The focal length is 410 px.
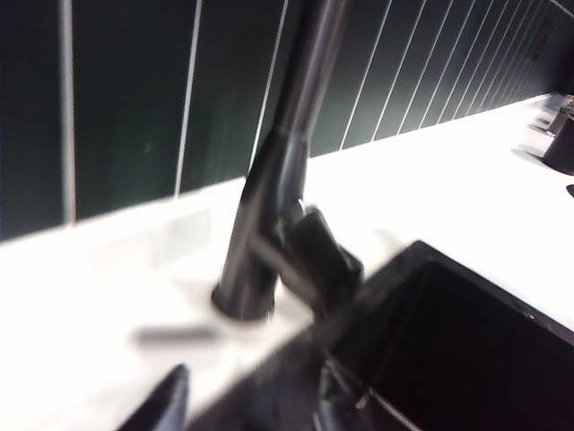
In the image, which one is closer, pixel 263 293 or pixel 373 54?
pixel 263 293

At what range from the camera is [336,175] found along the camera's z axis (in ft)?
1.613

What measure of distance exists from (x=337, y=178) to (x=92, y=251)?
1.007ft

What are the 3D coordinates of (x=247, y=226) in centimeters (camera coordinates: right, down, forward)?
(-3.0, 0.6, 26.0)

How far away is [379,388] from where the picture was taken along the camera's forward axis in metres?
0.511

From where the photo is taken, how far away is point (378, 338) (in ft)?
1.439

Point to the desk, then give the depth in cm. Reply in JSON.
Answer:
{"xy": [447, 193], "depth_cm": 61.3}

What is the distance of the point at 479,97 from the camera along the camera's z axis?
2.677 feet

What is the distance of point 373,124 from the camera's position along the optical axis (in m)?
0.517

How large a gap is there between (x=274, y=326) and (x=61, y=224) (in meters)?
0.158

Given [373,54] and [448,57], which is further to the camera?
[448,57]

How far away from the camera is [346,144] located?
1.597 ft

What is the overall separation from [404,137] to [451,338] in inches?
11.96

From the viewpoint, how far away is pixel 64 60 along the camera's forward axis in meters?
0.197

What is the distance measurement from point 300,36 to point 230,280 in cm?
16.4

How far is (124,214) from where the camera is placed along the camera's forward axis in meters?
0.274

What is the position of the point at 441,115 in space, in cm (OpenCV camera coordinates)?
(25.2, -17.3, 70.0)
